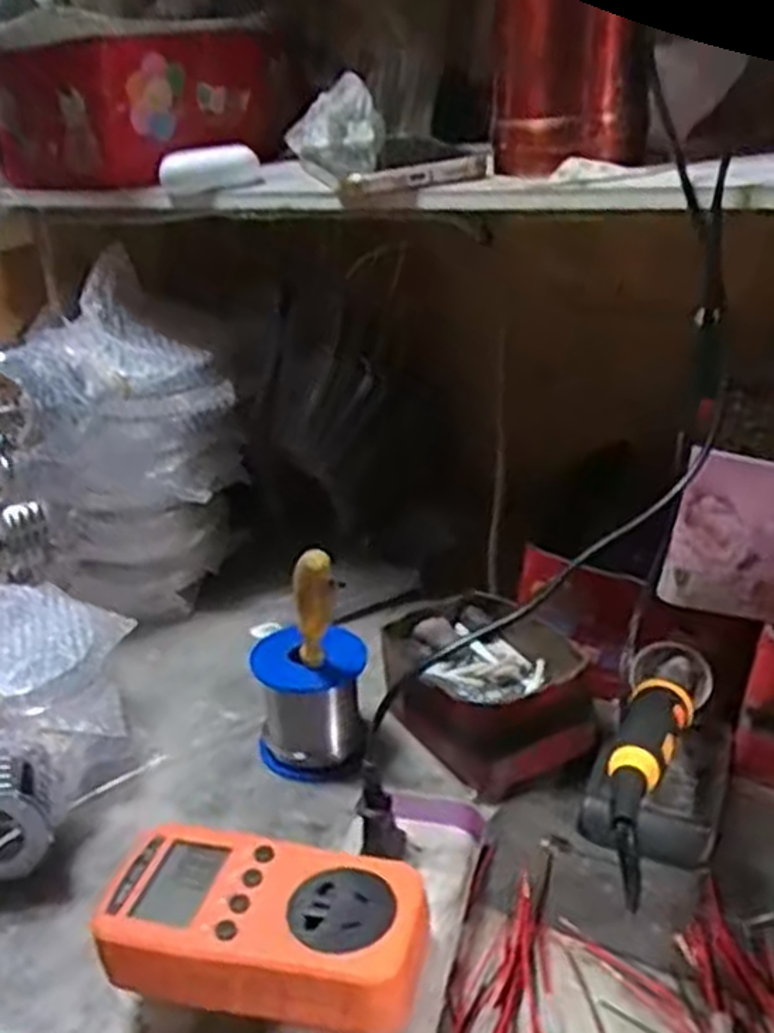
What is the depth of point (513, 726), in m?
0.52
